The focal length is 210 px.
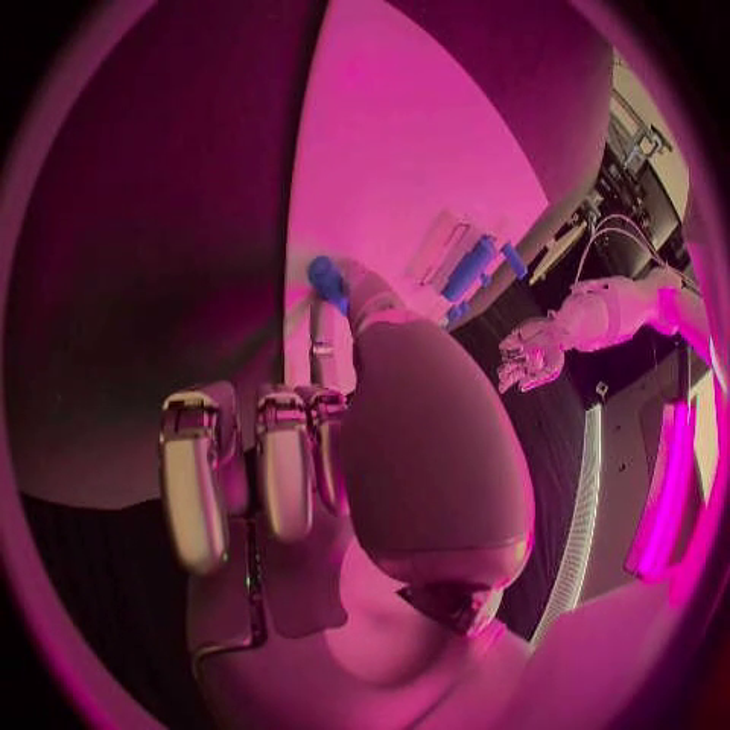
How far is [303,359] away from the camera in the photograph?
191 mm

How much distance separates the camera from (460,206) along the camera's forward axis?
0.132 meters

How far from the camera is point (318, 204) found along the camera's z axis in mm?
83

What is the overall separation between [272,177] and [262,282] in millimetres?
49

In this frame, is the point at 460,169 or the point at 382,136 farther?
the point at 460,169

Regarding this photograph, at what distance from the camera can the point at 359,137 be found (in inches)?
2.63

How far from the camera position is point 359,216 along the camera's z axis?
0.331 feet

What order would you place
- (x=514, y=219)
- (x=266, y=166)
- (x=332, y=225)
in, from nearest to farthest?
1. (x=266, y=166)
2. (x=332, y=225)
3. (x=514, y=219)

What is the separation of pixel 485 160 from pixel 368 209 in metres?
0.099

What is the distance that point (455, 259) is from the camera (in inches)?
6.48

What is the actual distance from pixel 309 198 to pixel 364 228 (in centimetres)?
3.9

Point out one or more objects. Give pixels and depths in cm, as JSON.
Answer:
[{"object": "board", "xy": [411, 137], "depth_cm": 7.5}, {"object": "blue block", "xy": [467, 266], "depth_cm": 16.5}]

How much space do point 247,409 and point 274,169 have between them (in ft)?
0.666

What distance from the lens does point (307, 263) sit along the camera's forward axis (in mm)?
108

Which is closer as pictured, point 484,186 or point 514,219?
point 484,186

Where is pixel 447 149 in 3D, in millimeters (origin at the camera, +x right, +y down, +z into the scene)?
(51, -99, 88)

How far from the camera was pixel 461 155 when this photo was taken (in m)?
0.094

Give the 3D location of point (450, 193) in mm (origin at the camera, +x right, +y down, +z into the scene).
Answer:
(64, -96, 118)
